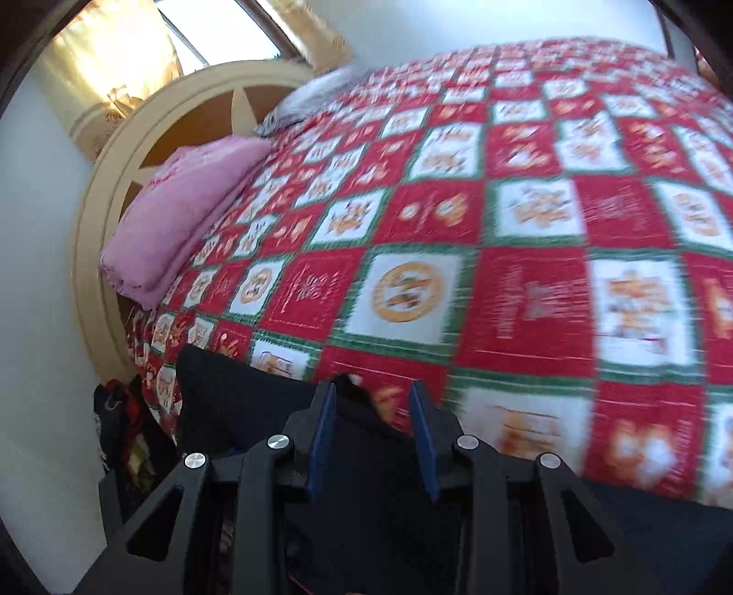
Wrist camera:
How far from the camera would you say the spot at pixel x=404, y=309 is? Reply in plain English.
Answer:
19.6 cm.
How far away does the spot at pixel x=280, y=367 sit from the point where this was shot? Reply in plain English.
Answer:
Close to 22.8 cm.
The spot at pixel x=134, y=244 vs the spot at pixel x=356, y=233: is the first one nearer the camera?
Answer:
No
i need the depth for the spot at pixel x=425, y=276
Reply in plain English.
Answer:
Maybe 20.4 cm.
Tell me the distance between the camera and the spot at pixel x=543, y=392. Reply in plain English.
Answer:
Roughly 12.7 cm from the viewpoint.
For this image, determine the depth of the spot at pixel x=326, y=192. Reply in plain English.
Answer:
Somewhere near 36.6 cm.
In three-dimensional space, how far apart are the spot at pixel x=404, y=309 and the spot at pixel x=326, y=192? Reply in plain English.
Answer:
My estimate is 25.3 cm.
